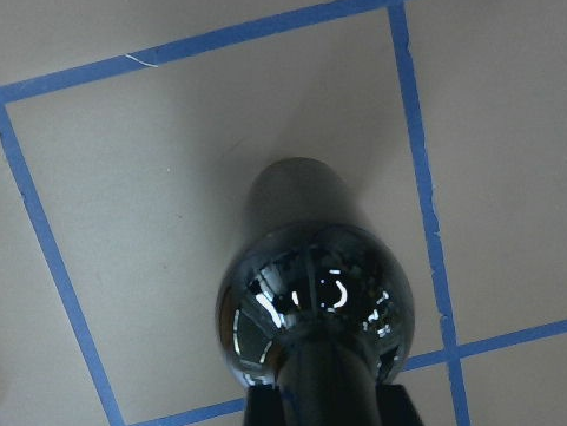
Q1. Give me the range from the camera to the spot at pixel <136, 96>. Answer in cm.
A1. 32.4 cm

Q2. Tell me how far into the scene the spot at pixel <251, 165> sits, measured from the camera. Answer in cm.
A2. 33.8 cm

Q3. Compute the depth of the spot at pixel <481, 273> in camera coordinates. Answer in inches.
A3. 14.4 in

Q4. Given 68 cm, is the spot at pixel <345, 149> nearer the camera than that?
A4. yes

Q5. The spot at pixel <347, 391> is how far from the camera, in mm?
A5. 136 mm

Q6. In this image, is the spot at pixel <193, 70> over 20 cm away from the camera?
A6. yes

